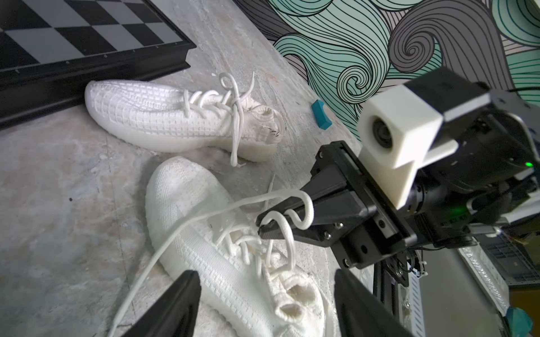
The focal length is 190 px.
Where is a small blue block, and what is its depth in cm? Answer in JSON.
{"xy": [323, 122], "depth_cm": 49.7}
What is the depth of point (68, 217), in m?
0.162
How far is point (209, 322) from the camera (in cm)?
18.2
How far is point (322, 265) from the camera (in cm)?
28.9
